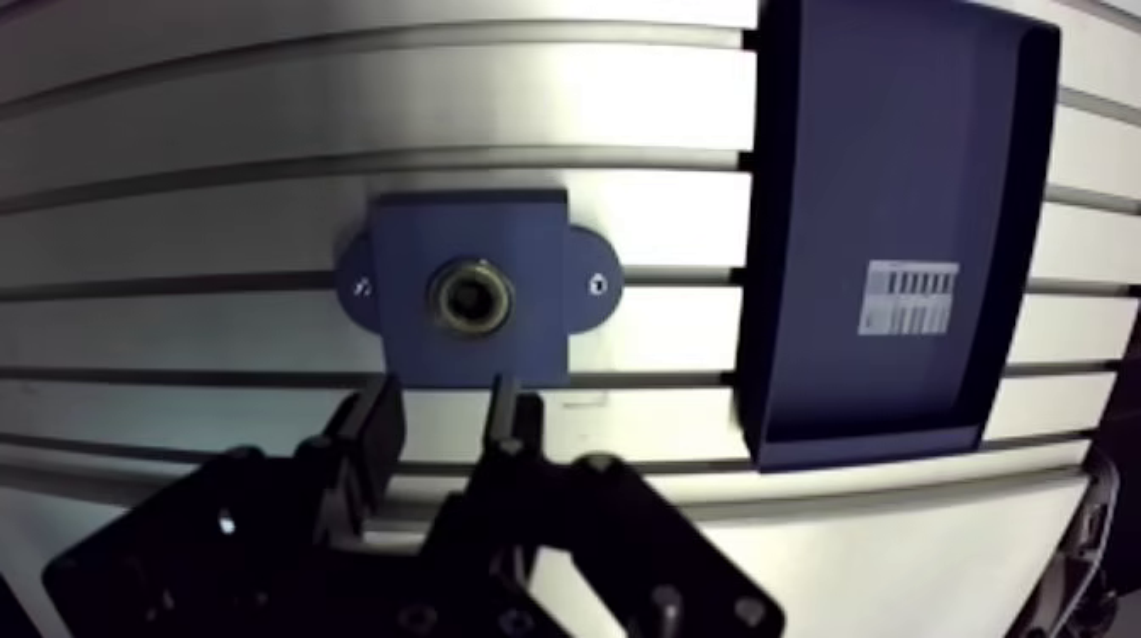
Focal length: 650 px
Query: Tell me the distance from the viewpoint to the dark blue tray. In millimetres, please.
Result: 242
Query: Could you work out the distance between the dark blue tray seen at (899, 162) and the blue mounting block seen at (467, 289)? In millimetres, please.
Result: 187
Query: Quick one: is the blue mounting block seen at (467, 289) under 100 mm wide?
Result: yes
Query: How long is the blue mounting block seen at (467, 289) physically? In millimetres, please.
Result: 118
